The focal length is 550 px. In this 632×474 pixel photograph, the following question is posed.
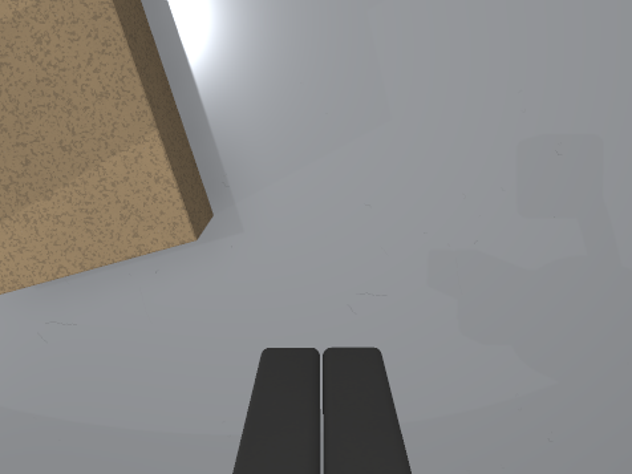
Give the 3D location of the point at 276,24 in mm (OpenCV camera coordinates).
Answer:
(-22, -121, 311)

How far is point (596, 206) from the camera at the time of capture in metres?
0.344

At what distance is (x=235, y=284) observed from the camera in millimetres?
354

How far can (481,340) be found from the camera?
0.368 metres

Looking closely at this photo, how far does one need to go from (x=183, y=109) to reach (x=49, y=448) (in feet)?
0.838

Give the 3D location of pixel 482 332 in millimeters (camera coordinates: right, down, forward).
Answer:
(111, 64, 367)

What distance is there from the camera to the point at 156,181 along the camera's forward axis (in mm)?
277

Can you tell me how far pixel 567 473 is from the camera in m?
0.399

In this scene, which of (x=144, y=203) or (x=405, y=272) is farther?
(x=405, y=272)

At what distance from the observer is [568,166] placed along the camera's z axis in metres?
0.337

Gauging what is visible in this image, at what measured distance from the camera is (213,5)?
1.009ft

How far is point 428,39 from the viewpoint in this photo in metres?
0.315

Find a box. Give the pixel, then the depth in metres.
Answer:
[40,141], 0.270 metres

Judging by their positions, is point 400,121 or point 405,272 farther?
point 405,272

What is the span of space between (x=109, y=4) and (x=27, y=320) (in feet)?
0.700

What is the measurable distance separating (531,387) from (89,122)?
324 mm

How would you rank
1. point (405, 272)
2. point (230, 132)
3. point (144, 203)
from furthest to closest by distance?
1. point (405, 272)
2. point (230, 132)
3. point (144, 203)

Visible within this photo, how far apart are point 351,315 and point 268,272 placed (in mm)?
61
